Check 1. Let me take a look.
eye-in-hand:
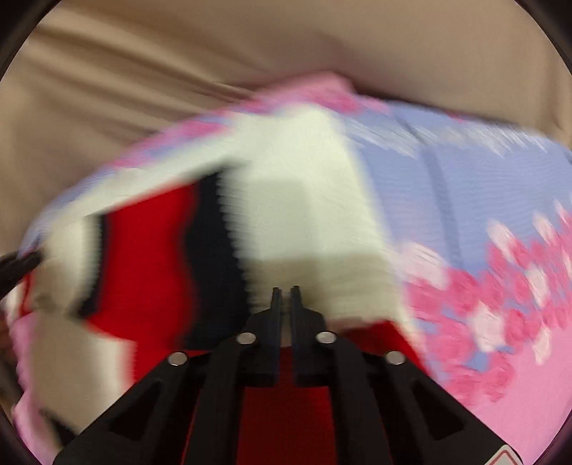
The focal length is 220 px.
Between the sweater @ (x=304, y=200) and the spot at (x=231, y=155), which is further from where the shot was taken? the spot at (x=231, y=155)
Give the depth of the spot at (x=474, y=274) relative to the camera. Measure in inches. 4.4 inches
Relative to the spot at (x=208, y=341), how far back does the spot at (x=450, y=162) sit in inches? 1.4 inches
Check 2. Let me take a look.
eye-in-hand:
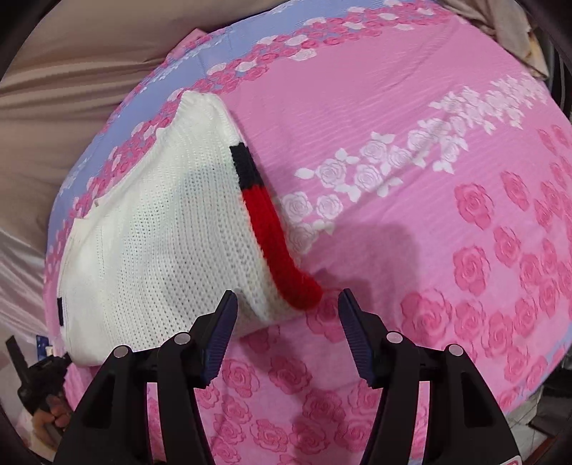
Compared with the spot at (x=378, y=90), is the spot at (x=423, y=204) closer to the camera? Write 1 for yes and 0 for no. 1
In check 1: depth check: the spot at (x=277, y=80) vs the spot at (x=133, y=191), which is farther the spot at (x=277, y=80)
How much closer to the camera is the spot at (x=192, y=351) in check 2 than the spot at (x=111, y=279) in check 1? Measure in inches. 3.4 inches
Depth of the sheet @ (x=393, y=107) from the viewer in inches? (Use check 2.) 6.1 inches
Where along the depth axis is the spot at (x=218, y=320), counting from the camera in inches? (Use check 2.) 3.6 inches
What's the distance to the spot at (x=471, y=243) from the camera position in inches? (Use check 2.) 4.5 inches
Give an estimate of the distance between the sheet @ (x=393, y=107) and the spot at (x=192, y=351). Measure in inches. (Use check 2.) 8.9 inches
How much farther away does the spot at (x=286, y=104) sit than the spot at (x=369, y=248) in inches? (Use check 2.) 2.1 inches
